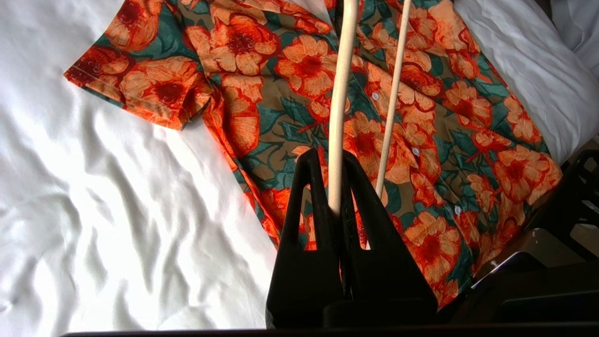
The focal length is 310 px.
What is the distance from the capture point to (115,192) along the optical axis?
1.186 ft

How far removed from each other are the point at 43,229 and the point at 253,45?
35.1cm

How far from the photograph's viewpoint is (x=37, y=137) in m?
0.357

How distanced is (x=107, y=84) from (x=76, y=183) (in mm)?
132

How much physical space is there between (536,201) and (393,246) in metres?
0.586

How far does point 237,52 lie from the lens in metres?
0.443

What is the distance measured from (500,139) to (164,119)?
0.513 meters

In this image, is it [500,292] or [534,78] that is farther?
[534,78]

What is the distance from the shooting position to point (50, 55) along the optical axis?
38.8 cm

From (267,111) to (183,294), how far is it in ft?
0.846

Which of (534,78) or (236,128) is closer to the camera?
(236,128)

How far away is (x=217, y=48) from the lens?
438 mm

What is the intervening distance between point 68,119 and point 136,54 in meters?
0.121

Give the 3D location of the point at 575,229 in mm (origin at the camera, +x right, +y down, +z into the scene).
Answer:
(416, 85, 451)

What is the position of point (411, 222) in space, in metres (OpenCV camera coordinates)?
(0.163, 0.071, 0.437)

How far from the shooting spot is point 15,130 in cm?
35.2

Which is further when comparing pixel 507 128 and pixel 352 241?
pixel 507 128

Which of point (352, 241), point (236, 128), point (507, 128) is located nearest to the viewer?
point (352, 241)

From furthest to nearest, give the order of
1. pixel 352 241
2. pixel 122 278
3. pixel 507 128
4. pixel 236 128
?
pixel 507 128
pixel 236 128
pixel 122 278
pixel 352 241

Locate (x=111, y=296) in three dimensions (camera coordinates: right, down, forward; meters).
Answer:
(-0.204, 0.136, 0.330)

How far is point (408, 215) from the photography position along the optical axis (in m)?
0.439

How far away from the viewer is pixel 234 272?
1.209 ft

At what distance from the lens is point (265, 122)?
0.428 meters
